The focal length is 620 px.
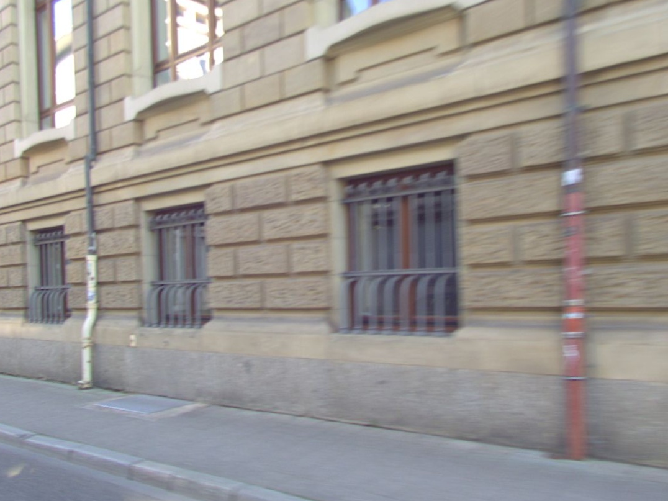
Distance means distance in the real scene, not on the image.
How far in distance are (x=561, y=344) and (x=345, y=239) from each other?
2.59m

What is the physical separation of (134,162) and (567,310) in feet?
20.0

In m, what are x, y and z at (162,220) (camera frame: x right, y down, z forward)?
(-2.50, -0.42, 8.96)

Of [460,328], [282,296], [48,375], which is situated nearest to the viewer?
[460,328]

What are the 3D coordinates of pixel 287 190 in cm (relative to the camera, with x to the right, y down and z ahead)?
(-53, -65, 698)

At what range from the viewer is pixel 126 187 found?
352 inches

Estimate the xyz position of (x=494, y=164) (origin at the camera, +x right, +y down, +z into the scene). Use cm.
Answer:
(138, -71, 550)

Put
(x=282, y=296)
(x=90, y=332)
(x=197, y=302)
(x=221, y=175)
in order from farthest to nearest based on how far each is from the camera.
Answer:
1. (x=90, y=332)
2. (x=197, y=302)
3. (x=221, y=175)
4. (x=282, y=296)

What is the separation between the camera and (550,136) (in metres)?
5.26

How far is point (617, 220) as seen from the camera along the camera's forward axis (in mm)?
4902

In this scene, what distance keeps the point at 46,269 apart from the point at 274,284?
5.78m

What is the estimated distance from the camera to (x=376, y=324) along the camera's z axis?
6623mm

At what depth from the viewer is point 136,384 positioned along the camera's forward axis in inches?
337

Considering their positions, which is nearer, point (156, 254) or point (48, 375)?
point (156, 254)

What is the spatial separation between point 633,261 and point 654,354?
0.71 metres

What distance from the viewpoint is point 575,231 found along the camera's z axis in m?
5.06

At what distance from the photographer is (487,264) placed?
5.58 meters

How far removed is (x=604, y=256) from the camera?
497 cm

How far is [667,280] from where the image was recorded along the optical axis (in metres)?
4.67

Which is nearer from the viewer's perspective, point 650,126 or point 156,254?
point 650,126

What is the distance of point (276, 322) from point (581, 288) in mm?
3396

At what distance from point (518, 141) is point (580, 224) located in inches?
36.6

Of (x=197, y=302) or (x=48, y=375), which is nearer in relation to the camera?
(x=197, y=302)
